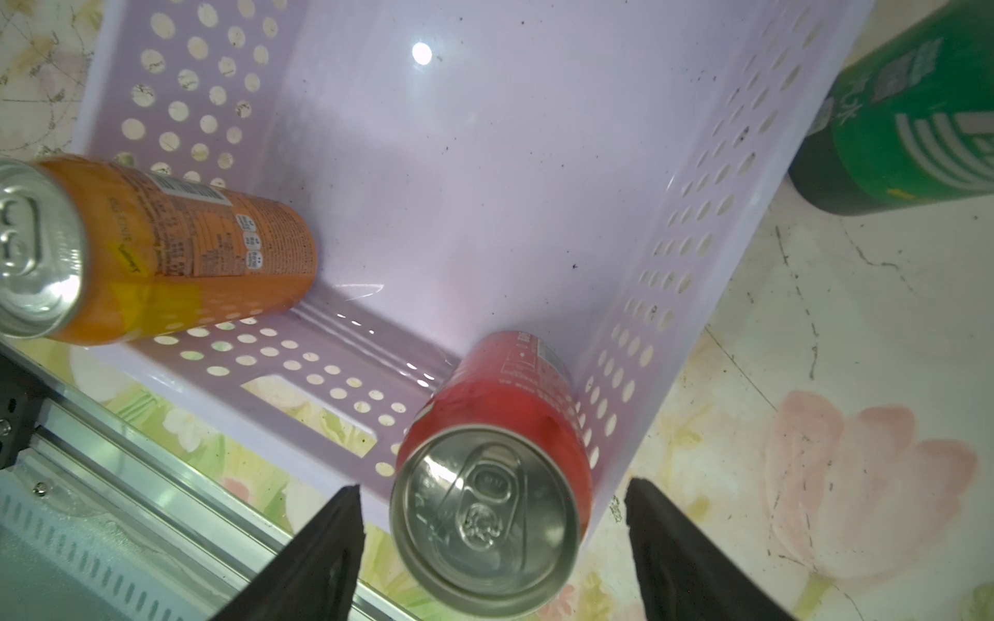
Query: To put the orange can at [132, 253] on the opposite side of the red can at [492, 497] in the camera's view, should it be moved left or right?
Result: Right
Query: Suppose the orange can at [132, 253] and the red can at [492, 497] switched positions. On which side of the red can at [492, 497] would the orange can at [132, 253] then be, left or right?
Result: Right
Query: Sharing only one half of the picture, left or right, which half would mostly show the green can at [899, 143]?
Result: Right
